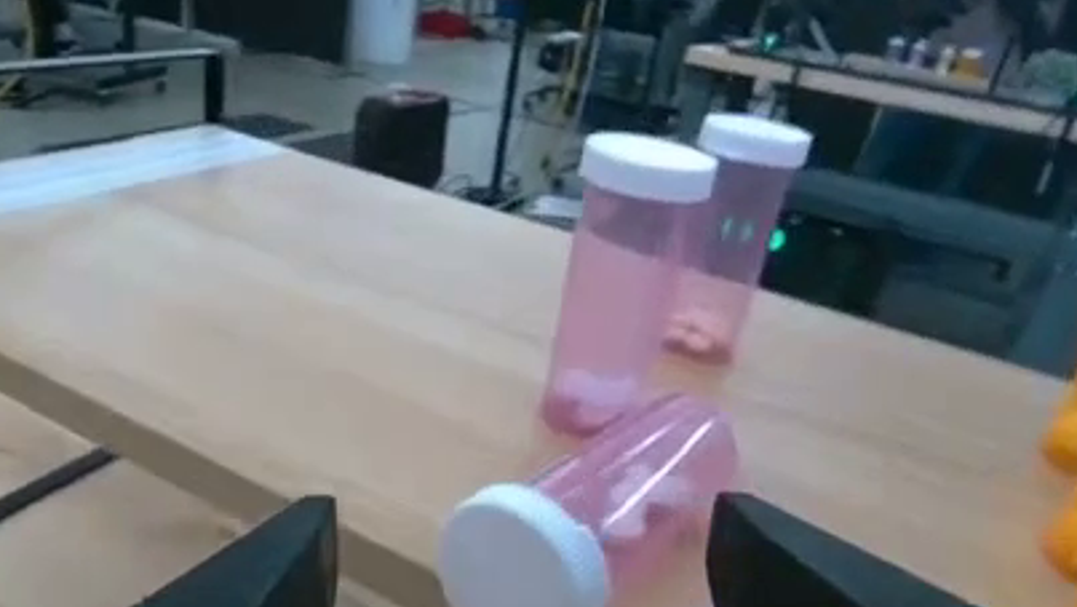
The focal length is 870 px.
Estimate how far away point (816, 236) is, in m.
2.60
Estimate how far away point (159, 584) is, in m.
0.35
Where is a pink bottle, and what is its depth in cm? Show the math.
Position in the image: (642, 175)
Edges: (569, 277), (671, 297)
Size in pixels = √((671 - 569)² + (297 - 277)²) = 104 px
Real size ≈ 2.3 cm
Distance = focal length · real size / size in pixels = 870 · 2.3 / 104 = 19.2 cm
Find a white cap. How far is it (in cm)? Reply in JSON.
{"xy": [525, 578], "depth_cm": 13.1}
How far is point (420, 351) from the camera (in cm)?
23.0
